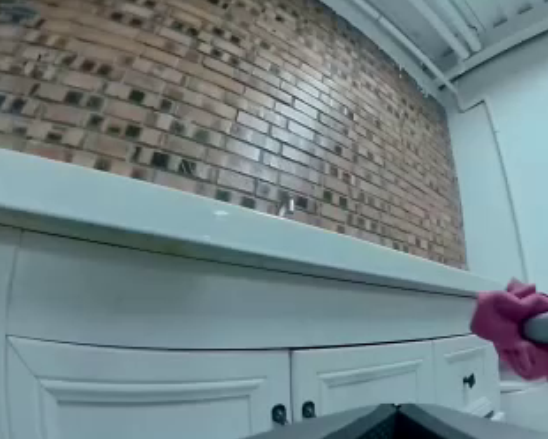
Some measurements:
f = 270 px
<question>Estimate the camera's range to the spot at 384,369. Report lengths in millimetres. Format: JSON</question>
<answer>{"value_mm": 336}</answer>
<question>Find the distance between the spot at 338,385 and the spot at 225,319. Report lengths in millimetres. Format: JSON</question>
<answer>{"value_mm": 169}</answer>
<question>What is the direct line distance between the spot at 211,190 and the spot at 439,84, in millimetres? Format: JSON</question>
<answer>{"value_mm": 2225}</answer>
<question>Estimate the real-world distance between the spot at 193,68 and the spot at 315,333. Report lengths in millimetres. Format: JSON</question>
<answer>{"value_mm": 976}</answer>
